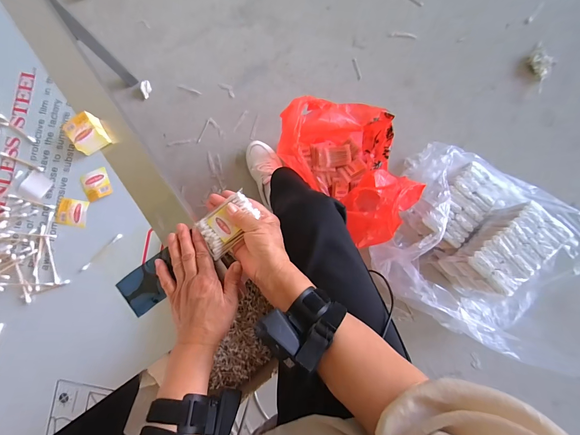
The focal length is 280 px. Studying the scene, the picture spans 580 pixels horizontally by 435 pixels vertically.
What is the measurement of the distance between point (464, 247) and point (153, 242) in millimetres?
681

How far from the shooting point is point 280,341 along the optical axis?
11.93 inches

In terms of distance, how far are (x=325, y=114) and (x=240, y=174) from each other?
34.0 centimetres

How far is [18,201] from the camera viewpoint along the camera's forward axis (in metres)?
0.423

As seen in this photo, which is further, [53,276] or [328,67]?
[328,67]

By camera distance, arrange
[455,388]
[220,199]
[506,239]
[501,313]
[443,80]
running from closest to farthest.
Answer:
[455,388]
[220,199]
[506,239]
[501,313]
[443,80]

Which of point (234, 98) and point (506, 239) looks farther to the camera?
point (234, 98)

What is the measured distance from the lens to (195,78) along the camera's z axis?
2.970ft

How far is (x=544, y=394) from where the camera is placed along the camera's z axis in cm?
89.5

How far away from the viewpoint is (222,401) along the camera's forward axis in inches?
13.26

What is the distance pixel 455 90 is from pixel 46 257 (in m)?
1.096

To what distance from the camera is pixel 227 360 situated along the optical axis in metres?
0.787

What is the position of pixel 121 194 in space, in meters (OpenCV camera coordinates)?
(-0.251, -0.034, 0.423)

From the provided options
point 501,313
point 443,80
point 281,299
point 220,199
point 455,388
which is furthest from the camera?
point 443,80

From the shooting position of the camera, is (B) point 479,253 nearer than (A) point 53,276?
No

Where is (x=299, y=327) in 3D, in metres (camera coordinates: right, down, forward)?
(0.010, 0.124, 0.321)

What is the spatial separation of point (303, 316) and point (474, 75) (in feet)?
3.209

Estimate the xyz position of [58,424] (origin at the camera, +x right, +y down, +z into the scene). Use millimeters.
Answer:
(-325, 291, 398)

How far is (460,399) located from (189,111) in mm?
941

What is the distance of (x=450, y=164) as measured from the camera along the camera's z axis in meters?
0.727

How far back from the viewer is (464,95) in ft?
2.924

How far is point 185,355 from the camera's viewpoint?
33.2 cm

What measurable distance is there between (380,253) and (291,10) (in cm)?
81.7
